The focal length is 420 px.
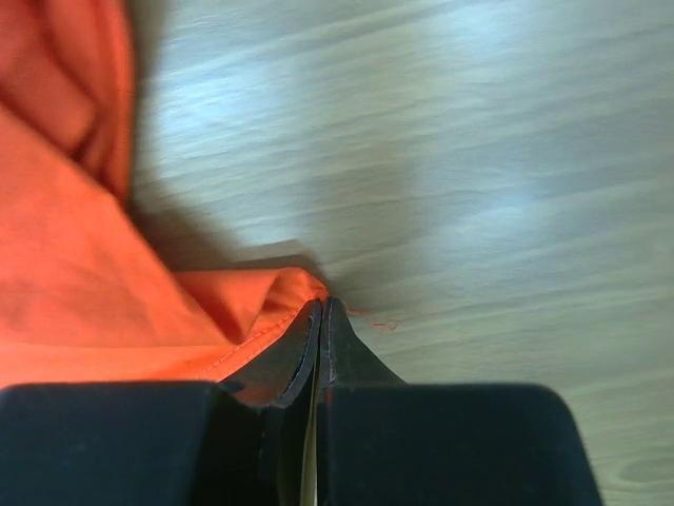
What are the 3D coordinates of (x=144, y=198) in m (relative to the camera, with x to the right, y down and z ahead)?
(-0.067, -0.020, 0.144)

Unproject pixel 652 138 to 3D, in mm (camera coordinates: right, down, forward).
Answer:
(94, -35, 124)

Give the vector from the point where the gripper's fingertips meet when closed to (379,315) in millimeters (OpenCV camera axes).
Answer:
(20, 3, 8)

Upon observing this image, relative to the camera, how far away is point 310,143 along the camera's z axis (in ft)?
0.433

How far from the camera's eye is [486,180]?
133 mm

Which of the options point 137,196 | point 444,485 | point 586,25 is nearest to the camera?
point 444,485

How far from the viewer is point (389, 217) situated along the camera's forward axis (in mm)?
140

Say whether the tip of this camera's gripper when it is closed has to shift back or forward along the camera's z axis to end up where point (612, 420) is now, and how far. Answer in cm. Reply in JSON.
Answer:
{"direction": "forward", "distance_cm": 2.1}

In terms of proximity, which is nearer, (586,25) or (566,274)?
(586,25)

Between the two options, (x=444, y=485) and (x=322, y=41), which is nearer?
(x=444, y=485)

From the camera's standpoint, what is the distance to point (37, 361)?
0.545 ft

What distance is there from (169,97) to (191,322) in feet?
0.255

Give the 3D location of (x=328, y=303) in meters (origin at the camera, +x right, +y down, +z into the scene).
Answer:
(-0.004, 0.016, 0.139)

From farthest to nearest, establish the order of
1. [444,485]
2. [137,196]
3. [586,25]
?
[137,196] > [586,25] > [444,485]

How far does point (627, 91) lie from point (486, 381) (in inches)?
4.38

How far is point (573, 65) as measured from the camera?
0.117 m

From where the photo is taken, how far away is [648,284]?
144 millimetres

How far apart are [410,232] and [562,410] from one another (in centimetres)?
11.1

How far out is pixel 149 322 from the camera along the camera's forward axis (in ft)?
0.506

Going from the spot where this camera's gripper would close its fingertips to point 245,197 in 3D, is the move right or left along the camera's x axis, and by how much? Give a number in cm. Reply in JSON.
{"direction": "left", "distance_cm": 2.6}

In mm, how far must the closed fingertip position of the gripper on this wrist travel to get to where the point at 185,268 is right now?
54

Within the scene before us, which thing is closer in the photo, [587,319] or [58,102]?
[58,102]

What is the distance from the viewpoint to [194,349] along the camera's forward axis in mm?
160

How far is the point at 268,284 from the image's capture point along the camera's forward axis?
14.7cm

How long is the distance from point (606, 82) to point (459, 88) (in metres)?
0.042

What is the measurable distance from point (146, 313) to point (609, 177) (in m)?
0.164

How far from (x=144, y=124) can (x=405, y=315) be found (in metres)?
0.111
